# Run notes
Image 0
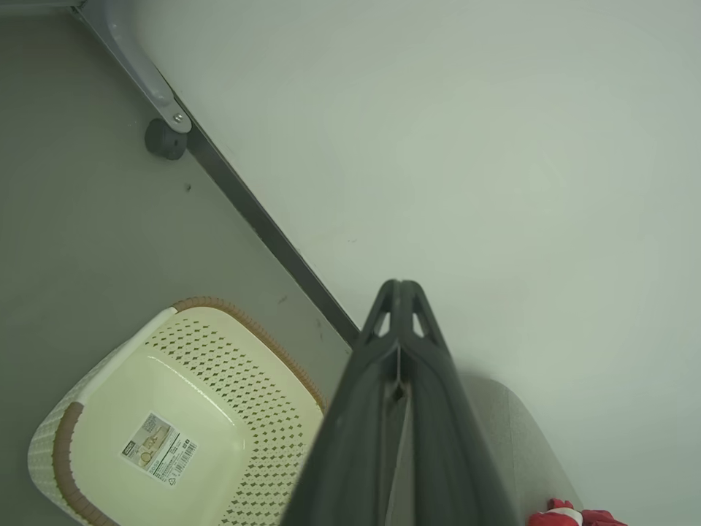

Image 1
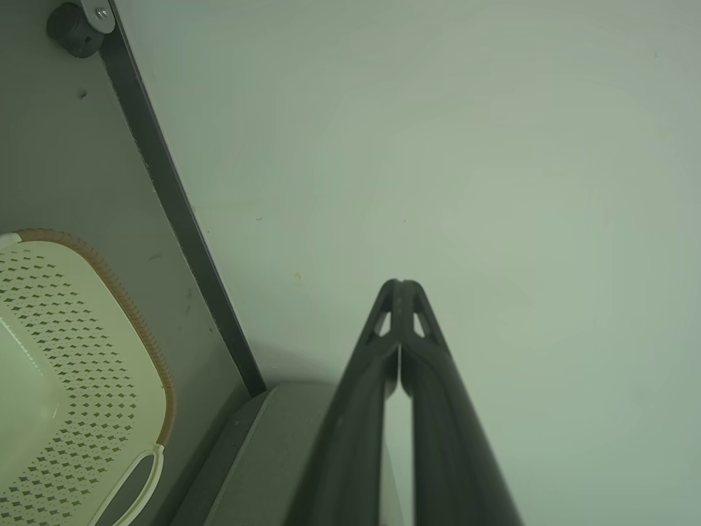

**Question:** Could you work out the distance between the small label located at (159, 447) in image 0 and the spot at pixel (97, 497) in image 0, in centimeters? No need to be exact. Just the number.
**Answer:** 8

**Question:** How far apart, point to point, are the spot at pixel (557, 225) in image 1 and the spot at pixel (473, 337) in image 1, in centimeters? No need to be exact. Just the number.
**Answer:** 27

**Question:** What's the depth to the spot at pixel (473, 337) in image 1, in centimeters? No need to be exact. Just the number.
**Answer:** 67

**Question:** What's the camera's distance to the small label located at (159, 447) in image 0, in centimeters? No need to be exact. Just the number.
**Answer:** 47

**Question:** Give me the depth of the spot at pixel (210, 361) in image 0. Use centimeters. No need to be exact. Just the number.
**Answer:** 52

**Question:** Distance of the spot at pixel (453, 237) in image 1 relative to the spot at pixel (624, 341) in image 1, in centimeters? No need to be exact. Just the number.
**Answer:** 39

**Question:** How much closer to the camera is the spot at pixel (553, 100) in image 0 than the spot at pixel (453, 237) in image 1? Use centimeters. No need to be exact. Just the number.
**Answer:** 13

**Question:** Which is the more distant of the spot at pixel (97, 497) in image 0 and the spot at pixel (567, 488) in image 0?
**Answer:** spot at pixel (567, 488) in image 0

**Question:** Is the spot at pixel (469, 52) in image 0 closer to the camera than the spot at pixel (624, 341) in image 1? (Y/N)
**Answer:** Y.

